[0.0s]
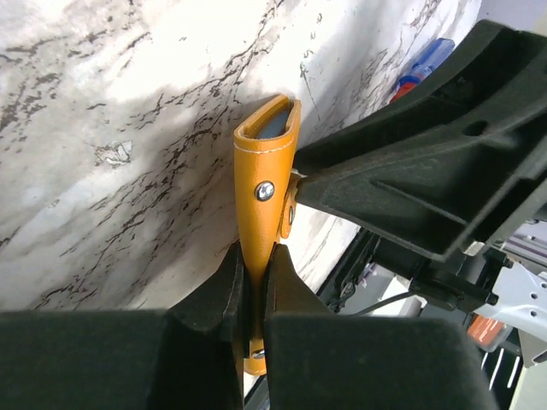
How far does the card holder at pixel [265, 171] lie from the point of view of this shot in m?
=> 0.098 m
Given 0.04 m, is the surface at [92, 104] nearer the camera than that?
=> no
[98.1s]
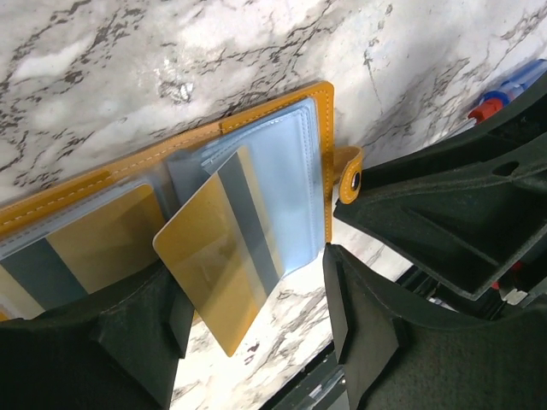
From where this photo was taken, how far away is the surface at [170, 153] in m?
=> 0.123 m
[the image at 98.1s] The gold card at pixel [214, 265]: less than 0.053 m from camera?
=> no
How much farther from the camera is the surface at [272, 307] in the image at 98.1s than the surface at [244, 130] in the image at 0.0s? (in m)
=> 0.118 m
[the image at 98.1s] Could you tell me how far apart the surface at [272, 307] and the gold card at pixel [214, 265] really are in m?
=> 0.105 m
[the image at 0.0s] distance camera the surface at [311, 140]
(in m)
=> 0.198 m
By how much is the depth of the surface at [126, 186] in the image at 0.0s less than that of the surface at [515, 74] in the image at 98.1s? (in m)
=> 0.174 m
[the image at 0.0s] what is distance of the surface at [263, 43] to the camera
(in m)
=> 0.130 m
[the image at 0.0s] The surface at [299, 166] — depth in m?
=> 0.184 m
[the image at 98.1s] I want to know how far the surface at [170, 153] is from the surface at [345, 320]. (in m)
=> 0.085 m
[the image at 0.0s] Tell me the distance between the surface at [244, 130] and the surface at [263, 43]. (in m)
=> 0.046 m
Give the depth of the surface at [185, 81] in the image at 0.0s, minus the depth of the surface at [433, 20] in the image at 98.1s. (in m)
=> -0.076 m
